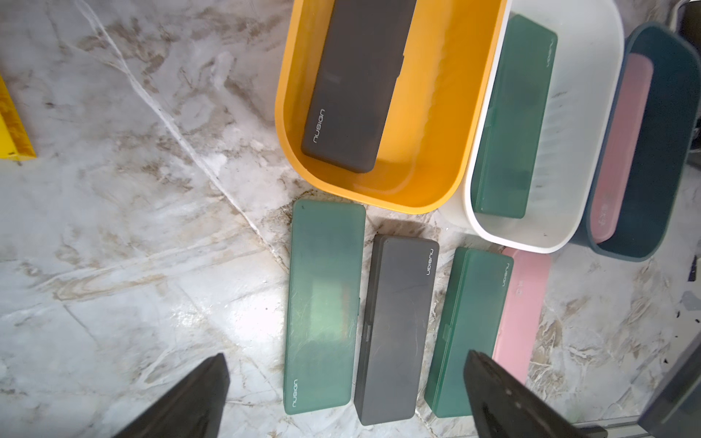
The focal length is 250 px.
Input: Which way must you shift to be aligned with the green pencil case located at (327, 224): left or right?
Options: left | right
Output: left
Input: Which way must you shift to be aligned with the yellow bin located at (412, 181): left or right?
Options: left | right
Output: right
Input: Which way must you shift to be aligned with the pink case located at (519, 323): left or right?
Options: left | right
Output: right
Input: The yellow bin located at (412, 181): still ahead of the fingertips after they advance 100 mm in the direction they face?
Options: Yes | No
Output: Yes
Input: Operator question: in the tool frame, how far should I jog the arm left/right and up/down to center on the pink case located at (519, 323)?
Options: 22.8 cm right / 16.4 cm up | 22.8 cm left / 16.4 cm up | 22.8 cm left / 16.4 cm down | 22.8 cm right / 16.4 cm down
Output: 22.8 cm right / 16.4 cm down
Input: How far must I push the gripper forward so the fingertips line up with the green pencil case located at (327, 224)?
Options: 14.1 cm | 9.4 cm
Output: 14.1 cm
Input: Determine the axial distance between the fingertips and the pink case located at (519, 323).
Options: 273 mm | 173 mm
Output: 173 mm
